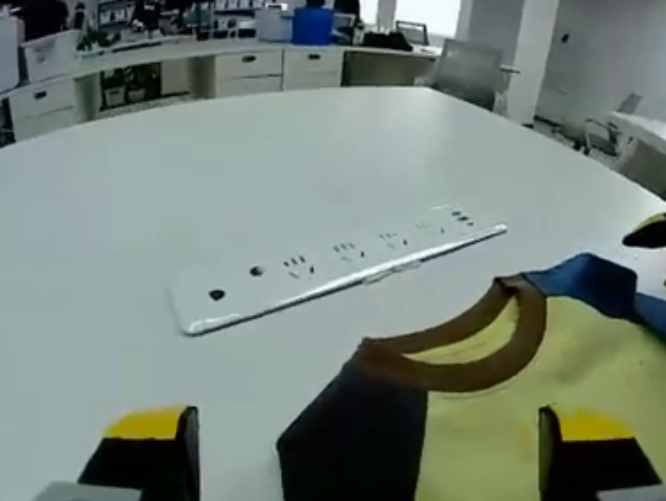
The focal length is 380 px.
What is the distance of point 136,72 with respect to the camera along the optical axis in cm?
356.7

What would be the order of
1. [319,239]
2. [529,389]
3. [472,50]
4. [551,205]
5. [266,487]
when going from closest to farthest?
[266,487] < [529,389] < [319,239] < [551,205] < [472,50]

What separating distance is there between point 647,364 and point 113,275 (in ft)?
1.278

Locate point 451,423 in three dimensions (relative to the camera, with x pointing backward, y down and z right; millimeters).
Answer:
(-158, 82, 55)

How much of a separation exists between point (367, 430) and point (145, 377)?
0.398 feet

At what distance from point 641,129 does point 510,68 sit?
6.011ft

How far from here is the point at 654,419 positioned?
146mm

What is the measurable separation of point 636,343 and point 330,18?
240.4 cm

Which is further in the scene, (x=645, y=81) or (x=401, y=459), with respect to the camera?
(x=645, y=81)

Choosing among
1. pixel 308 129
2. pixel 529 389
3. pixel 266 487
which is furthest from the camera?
pixel 308 129

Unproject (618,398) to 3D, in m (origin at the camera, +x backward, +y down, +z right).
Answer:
(-0.164, 0.090, 0.169)

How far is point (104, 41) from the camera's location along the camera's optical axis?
3.395 meters

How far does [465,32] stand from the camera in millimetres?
3737

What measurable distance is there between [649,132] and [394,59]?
5.690ft

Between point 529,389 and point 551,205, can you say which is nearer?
point 529,389

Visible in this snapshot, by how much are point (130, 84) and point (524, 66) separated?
443.3 centimetres

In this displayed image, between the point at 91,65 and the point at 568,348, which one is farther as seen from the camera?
the point at 91,65

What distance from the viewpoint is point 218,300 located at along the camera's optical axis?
0.764 ft

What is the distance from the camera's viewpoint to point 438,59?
2.399 meters

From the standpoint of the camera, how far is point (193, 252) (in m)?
0.274

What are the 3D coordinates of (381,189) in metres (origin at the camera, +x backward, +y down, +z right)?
(-0.378, -0.062, 0.050)

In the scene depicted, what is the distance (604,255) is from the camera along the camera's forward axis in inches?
11.97

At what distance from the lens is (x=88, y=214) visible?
1.024 ft
